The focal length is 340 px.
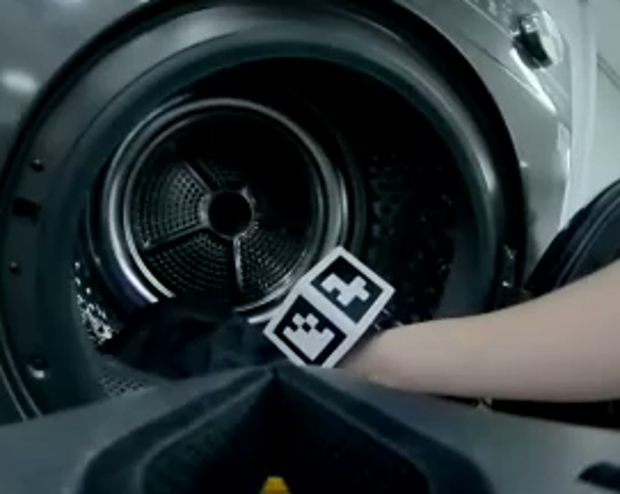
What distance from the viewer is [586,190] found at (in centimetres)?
183.1

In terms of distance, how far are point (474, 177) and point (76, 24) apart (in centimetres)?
35.3

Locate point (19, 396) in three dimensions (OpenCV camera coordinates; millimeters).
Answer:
(-203, 116, 192)

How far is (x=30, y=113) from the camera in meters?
0.17

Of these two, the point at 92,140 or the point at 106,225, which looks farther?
the point at 106,225

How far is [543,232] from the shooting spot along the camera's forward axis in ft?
1.17

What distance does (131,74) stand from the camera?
0.19 meters

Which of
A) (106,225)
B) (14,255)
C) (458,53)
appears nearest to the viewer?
(14,255)

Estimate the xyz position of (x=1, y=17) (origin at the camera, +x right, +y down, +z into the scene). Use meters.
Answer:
(-0.202, -0.148, 0.143)

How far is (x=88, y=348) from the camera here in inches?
8.81

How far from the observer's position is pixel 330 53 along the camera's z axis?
242 mm

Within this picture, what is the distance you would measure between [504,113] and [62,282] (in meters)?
0.40

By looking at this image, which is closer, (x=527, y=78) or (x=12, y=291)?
(x=12, y=291)

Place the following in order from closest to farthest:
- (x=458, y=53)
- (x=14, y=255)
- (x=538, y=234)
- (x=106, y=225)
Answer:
(x=14, y=255), (x=458, y=53), (x=538, y=234), (x=106, y=225)

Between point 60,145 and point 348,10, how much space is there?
23.8 centimetres

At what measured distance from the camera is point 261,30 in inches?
8.57

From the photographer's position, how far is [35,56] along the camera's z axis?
15.8 cm

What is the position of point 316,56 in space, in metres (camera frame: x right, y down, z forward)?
(0.008, -0.146, 0.240)

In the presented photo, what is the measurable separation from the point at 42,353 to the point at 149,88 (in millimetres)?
207

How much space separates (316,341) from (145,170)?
1.734 feet

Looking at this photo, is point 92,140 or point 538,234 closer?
point 92,140

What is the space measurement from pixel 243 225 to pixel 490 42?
557 mm

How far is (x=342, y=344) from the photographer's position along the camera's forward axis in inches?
10.84
